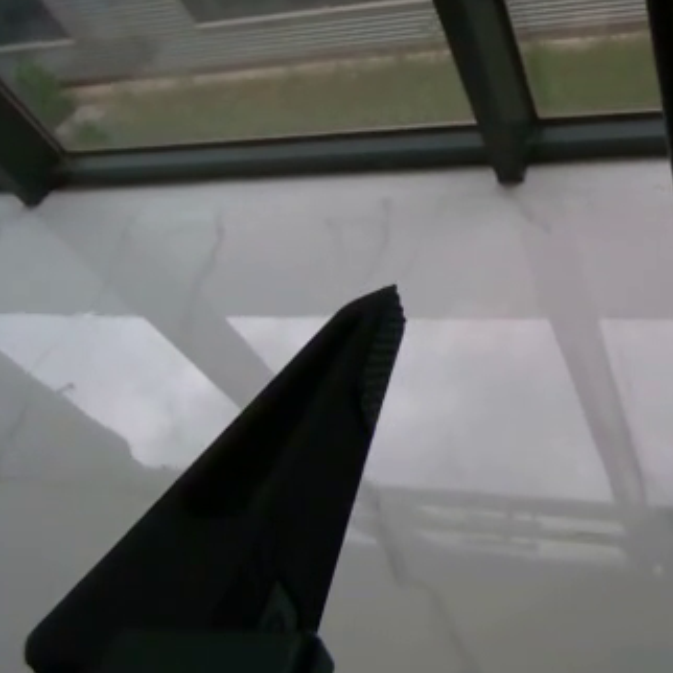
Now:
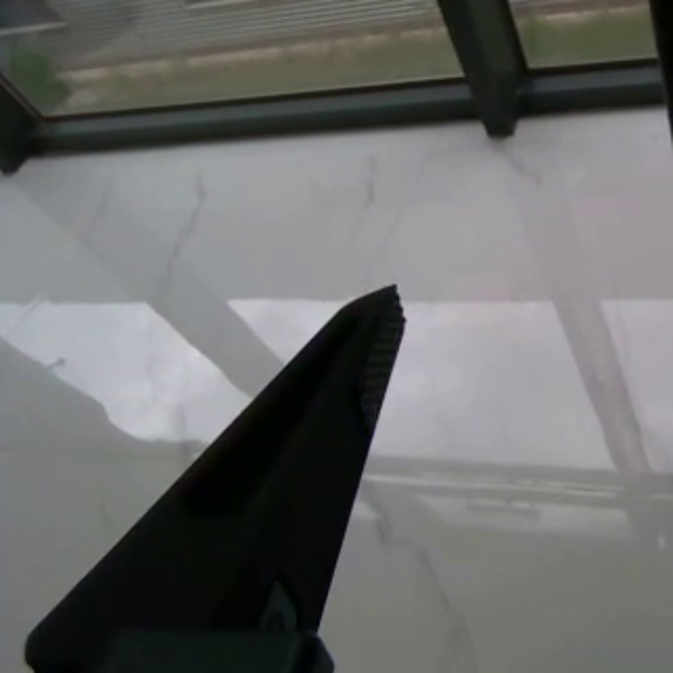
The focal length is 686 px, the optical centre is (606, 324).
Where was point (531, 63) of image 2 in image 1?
[541, 113]
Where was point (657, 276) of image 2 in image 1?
[658, 321]
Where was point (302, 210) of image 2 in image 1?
[318, 250]
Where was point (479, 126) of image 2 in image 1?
[490, 172]
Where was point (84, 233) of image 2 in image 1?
[105, 267]
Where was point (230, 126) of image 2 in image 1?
[249, 165]
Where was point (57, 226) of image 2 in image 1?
[79, 260]
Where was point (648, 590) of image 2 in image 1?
[651, 635]
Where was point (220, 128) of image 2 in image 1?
[239, 166]
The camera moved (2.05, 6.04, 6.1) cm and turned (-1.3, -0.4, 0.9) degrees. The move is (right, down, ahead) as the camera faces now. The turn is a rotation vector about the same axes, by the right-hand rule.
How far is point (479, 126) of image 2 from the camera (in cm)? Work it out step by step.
Match in image 1: (490, 172)
Lens distortion: small
Corrected for the turn = (490, 172) rotated by (1.3, 0.4, -0.9) degrees = (492, 158)
Disparity in y = 158 - 126 = 32 px
Pixels from centre = 158 - 324 = -166 px
Depth = (focal length × move down - pixels from centre × move ahead) / disparity = (686 × 6.04 - (-166) × 6.1) / 32 = (4143.44 - (-1012.6)) / 32 = 5156.04 / 32 = 161.1 cm
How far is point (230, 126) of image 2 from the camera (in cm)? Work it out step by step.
Match in image 1: (249, 165)
Lens distortion: small
Corrected for the turn = (249, 165) rotated by (1.3, 0.4, -0.9) degrees = (251, 155)
Disparity in y = 155 - 126 = 29 px
Pixels from centre = 155 - 324 = -169 px
Depth = (focal length × move down - pixels from centre × move ahead) / disparity = (686 × 6.04 - (-169) × 6.1) / 29 = (4143.44 - (-1030.9)) / 29 = 5174.34 / 29 = 178.4 cm
